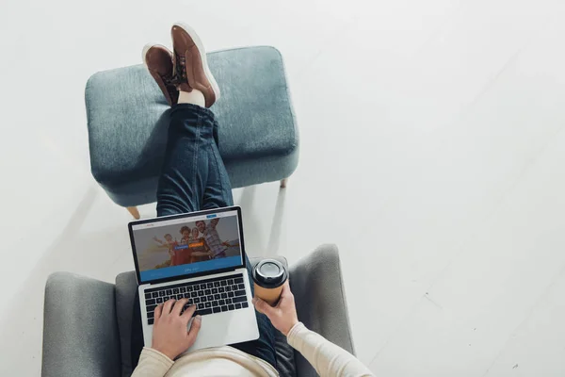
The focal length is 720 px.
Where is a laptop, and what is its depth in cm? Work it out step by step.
Position in the image: (196, 272)
Opposite edges: (156, 218), (245, 340)
Span in pixels = sqrt((245 - 156)^2 + (340 - 218)^2) = 151 px
Physical span: about 40.2 cm
Depth = focal length * physical span / span in pixels = 720 * 40.2 / 151 = 191.7 cm
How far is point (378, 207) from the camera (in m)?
2.58
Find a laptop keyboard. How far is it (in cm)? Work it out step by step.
Position in the image: (201, 295)
Opposite edges: (145, 300), (245, 292)
Span in pixels = sqrt((245 - 145)^2 + (300 - 292)^2) = 100 px
Physical span: about 27.0 cm
Depth = focal length * physical span / span in pixels = 720 * 27.0 / 100 = 194.4 cm
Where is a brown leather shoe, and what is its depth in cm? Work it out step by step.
Position in the image: (192, 64)
Opposite edges: (175, 24), (209, 106)
Span in pixels = sqrt((209 - 175)^2 + (106 - 24)^2) = 89 px
Physical span: about 27.5 cm
Depth = focal length * physical span / span in pixels = 720 * 27.5 / 89 = 222.5 cm
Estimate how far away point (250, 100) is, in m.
2.26
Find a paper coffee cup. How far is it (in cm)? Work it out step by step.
Position in the image: (269, 280)
Opposite edges: (268, 303), (270, 259)
Span in pixels = sqrt((270 - 268)^2 + (303 - 259)^2) = 44 px
Physical span: about 10.4 cm
Depth = focal length * physical span / span in pixels = 720 * 10.4 / 44 = 170.2 cm
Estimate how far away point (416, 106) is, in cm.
273.5
